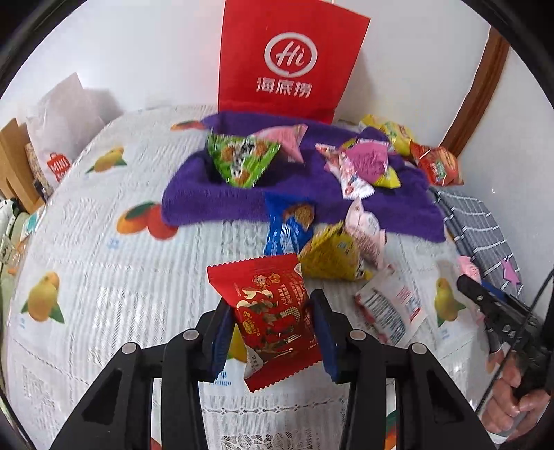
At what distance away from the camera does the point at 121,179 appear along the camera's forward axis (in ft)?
0.77

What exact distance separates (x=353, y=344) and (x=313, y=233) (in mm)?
164

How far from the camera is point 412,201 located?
282 mm

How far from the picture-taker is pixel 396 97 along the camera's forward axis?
394 mm

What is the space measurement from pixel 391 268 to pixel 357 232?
5.9 centimetres

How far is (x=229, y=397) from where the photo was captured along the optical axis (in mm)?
125

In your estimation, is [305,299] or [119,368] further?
[305,299]

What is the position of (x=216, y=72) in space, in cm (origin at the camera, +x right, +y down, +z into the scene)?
(-12.3, -36.7, 34.4)

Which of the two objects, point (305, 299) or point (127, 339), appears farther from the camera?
point (127, 339)

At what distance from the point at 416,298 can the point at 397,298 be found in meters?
0.03

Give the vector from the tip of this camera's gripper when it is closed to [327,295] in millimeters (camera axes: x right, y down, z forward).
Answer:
(51, 16, 59)

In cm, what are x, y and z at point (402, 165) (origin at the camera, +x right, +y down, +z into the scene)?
(22.8, -13.2, 30.7)

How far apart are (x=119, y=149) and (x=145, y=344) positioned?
0.32m

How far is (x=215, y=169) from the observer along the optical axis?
0.23m

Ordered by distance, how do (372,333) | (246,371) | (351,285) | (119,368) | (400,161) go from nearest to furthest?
(119,368) < (246,371) < (372,333) < (351,285) < (400,161)

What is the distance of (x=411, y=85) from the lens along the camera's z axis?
0.35m

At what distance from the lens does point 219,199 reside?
19.9 cm

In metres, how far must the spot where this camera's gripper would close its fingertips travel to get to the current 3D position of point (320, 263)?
0.07

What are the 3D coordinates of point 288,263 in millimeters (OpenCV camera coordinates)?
(9, 13, 121)

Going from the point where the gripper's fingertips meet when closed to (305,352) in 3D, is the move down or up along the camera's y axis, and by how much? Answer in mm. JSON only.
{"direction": "down", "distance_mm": 27}

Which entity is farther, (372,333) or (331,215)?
(331,215)

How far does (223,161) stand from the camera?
0.22m

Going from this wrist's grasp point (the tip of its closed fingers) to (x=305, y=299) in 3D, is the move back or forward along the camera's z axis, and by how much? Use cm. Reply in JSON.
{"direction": "back", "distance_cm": 2.3}

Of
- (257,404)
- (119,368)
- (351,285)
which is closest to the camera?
(119,368)

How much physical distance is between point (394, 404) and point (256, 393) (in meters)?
0.13

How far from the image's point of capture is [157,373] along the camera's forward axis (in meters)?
0.06

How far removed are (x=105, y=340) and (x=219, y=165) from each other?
0.705 ft
